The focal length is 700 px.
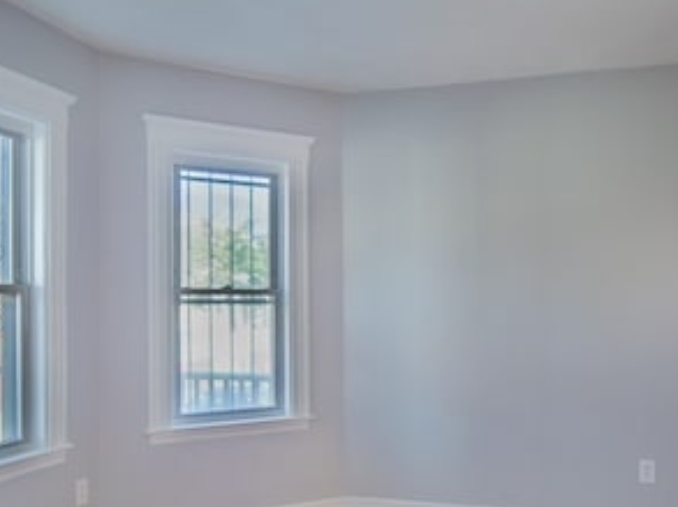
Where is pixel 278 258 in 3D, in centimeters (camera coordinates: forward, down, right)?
(416, 4, -34)

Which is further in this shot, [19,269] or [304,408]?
[304,408]

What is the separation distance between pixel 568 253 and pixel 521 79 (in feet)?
3.37

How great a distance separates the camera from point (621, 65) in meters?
3.79

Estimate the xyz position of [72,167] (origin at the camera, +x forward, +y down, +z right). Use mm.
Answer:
(3530, -395, -1259)

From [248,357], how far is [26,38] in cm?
192

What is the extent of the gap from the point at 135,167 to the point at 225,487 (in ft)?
5.84

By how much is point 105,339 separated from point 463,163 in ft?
7.20

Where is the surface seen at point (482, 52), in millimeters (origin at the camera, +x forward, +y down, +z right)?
(3645, -1020, 745)

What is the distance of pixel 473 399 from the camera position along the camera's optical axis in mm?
4008

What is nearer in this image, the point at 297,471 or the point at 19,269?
the point at 19,269

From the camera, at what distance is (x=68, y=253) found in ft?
11.3

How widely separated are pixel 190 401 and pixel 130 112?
156 centimetres

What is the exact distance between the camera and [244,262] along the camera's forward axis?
4.08m

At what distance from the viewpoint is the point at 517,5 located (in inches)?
121

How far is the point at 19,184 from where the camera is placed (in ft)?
11.0

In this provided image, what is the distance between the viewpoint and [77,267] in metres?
3.52

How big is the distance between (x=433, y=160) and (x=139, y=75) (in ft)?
5.48

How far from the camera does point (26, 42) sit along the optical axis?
3290 mm

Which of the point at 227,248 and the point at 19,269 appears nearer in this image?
the point at 19,269

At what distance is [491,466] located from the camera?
3939 millimetres
